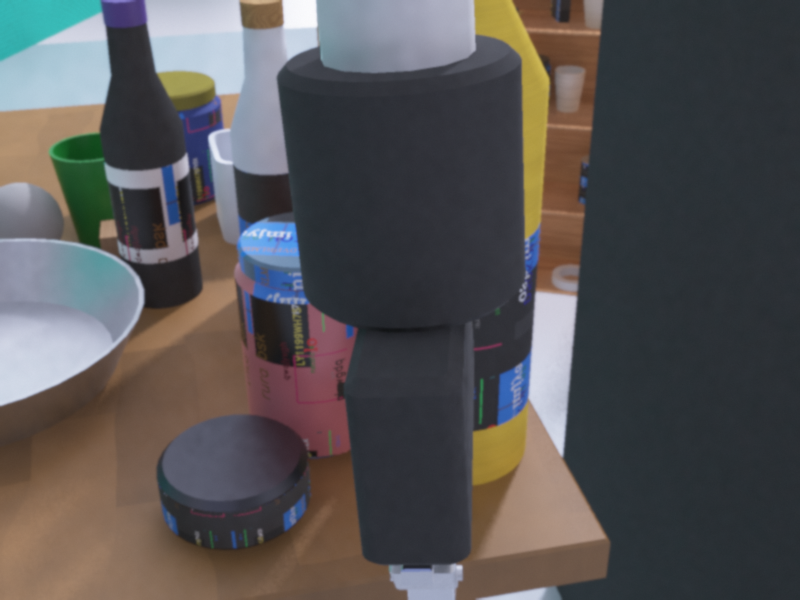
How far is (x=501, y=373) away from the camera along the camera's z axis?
55.5 centimetres

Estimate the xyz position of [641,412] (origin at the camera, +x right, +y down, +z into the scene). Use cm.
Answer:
(32.0, 14.9, 131.6)

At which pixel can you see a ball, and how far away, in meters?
(29,213), 0.805 meters

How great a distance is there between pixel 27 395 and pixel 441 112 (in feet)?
1.41

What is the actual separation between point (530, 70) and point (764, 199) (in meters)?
0.56

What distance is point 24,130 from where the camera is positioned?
1125mm

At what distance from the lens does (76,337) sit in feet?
2.39

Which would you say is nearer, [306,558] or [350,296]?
[350,296]

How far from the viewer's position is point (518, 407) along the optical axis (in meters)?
0.58

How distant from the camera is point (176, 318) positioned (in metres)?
0.76

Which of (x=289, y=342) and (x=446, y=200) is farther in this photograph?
(x=289, y=342)

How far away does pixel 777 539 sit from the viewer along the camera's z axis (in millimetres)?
1014

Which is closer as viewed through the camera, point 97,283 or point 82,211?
point 97,283

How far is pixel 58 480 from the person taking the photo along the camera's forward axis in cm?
59.6

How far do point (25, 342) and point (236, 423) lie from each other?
0.23 m

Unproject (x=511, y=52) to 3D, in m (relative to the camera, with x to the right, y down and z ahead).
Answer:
(0.030, -0.067, 0.269)

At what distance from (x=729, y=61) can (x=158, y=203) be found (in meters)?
0.60

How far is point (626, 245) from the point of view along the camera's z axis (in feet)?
4.27
